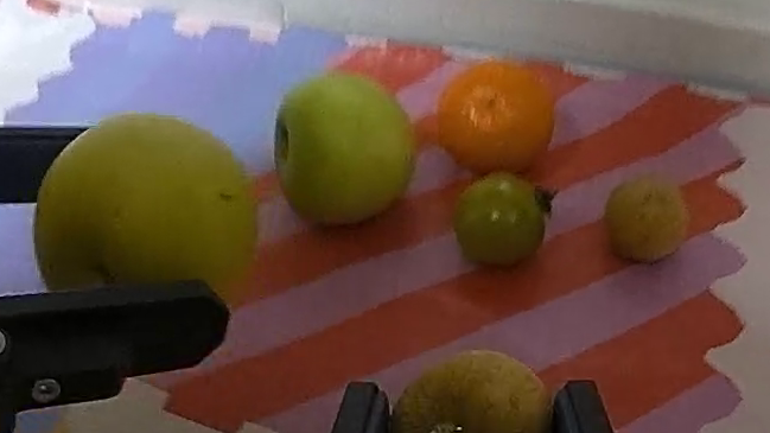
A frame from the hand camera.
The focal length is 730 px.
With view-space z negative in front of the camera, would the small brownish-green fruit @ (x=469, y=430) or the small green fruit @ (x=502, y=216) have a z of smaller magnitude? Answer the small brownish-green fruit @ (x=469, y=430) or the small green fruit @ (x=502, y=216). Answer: the small brownish-green fruit
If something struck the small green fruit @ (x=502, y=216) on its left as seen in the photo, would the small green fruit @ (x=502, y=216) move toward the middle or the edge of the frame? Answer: the edge
